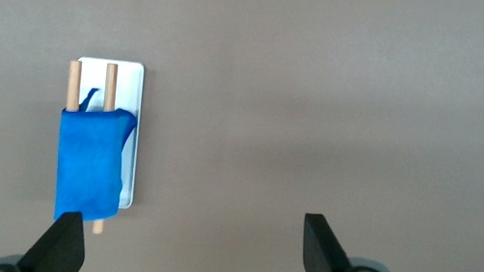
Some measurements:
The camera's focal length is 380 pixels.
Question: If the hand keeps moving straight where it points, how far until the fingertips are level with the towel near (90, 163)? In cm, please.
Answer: 32.6

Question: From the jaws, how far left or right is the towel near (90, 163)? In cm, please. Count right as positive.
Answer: -15.8

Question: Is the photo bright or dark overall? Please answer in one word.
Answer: Bright

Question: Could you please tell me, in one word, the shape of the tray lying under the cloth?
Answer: Rectangular

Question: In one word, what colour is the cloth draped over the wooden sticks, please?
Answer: Blue

